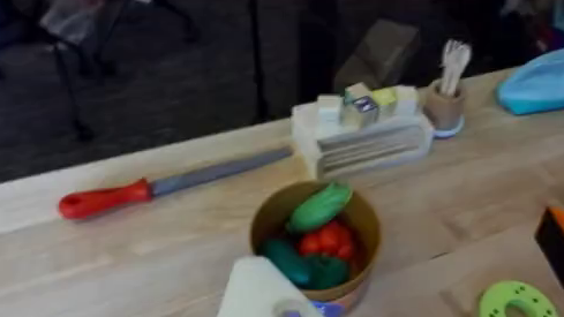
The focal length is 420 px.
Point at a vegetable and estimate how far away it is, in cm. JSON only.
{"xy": [328, 241], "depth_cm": 46.2}
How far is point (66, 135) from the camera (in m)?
1.853
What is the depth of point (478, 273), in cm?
52.8
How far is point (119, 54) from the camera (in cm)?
222.7
